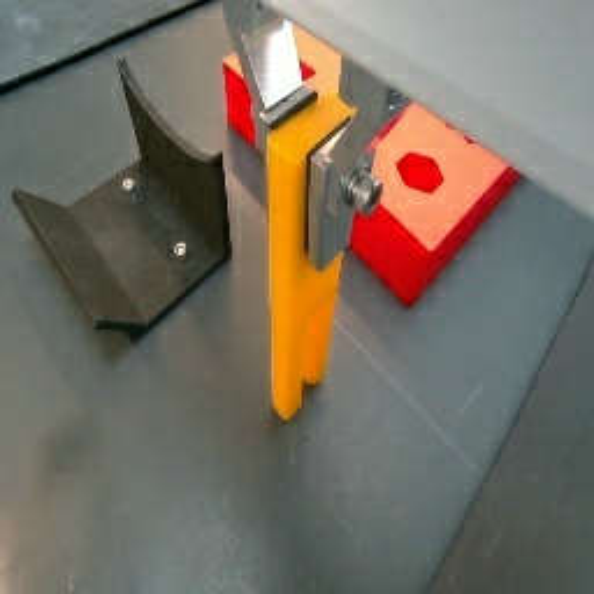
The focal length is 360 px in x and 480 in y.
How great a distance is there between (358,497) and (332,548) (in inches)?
1.04

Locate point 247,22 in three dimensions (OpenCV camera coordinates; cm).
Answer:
(-1.4, -6.7, 11.6)

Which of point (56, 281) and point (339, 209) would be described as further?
point (56, 281)

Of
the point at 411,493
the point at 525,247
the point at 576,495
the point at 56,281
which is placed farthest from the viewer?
the point at 525,247

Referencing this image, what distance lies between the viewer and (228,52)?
429 millimetres

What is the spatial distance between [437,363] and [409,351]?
0.79 inches

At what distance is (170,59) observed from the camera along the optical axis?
41.6 centimetres

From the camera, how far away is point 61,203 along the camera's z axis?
0.308 meters

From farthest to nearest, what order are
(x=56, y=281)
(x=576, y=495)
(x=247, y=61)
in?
(x=56, y=281)
(x=576, y=495)
(x=247, y=61)

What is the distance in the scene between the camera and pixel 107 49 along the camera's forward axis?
0.420 metres

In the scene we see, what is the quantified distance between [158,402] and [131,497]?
1.77 inches

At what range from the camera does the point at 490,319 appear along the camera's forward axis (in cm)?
27.4

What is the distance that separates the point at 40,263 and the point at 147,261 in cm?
8.5

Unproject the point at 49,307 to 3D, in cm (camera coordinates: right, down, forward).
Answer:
(-17.5, 0.6, 26.1)

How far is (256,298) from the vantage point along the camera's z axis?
27.4cm

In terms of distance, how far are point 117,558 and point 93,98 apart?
13.33 inches

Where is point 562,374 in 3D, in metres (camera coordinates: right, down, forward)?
(0.177, 0.038, 0.233)

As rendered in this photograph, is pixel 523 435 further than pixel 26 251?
No

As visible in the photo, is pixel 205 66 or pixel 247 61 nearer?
pixel 247 61

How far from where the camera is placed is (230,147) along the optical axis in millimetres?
351

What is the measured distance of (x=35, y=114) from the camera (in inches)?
14.18

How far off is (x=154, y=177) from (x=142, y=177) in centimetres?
1.0

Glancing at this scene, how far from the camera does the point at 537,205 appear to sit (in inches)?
13.14
